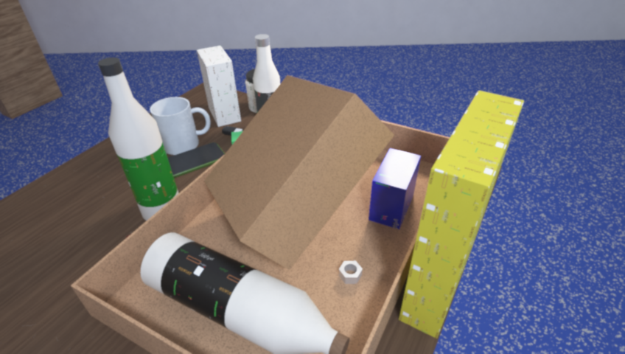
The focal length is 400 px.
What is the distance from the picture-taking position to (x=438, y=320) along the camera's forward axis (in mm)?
537

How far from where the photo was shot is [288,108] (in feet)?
2.114

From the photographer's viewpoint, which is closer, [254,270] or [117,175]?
[254,270]

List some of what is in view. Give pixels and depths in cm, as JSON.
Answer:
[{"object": "box", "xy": [220, 85], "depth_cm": 94.3}, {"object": "bottle", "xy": [239, 297], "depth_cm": 52.2}, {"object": "mug", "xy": [177, 125], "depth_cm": 87.3}]

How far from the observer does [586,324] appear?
123.5 centimetres

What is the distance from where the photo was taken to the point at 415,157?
726 mm

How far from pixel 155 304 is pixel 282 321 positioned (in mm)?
235

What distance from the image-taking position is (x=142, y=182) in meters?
0.688

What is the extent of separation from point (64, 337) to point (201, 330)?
0.198 meters

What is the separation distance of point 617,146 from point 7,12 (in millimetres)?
3172

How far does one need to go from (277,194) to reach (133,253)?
284mm

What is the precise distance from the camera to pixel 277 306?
0.506 m

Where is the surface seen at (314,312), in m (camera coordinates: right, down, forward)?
(0.002, 0.176, 0.518)

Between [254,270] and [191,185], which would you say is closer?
[254,270]

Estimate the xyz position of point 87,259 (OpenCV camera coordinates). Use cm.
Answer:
(-38.7, 14.2, 68.5)

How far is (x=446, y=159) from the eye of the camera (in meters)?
0.415

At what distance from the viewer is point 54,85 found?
240.6cm

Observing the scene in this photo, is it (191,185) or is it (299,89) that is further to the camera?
(191,185)
